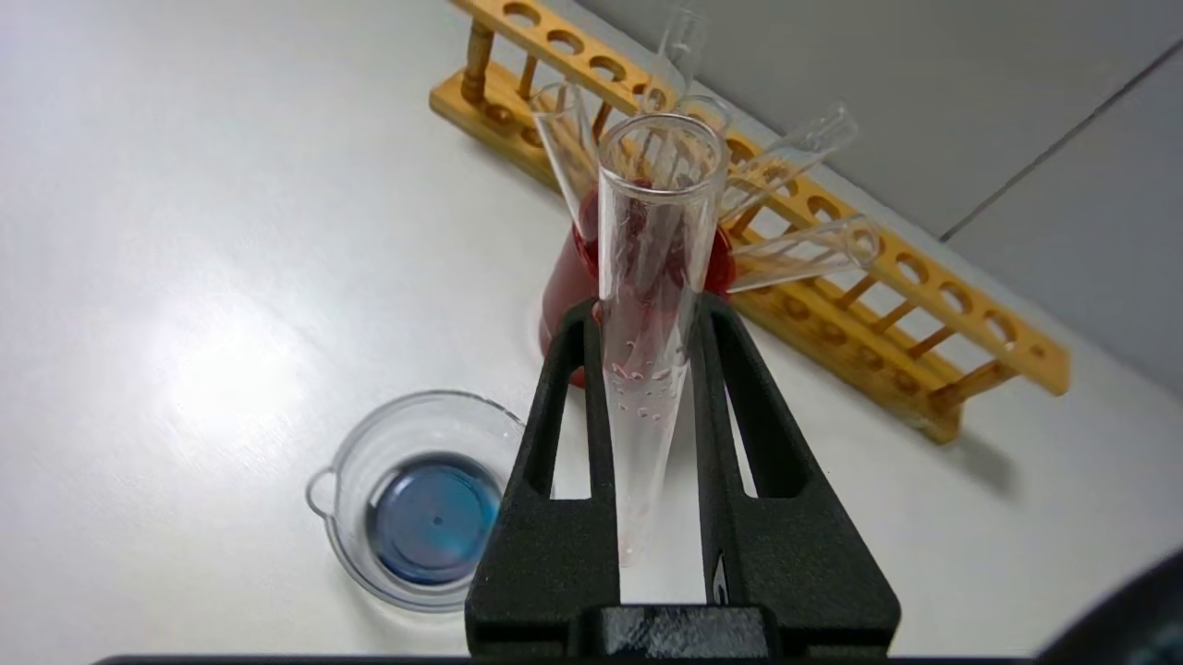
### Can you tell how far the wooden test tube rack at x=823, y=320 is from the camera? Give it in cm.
Roughly 40 cm from the viewpoint.

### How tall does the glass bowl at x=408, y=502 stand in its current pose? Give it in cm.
Its top is 4 cm up.

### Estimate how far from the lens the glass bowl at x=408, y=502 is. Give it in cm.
It's 27 cm away.

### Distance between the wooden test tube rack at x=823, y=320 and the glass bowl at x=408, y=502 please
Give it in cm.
Roughly 28 cm in a straight line.

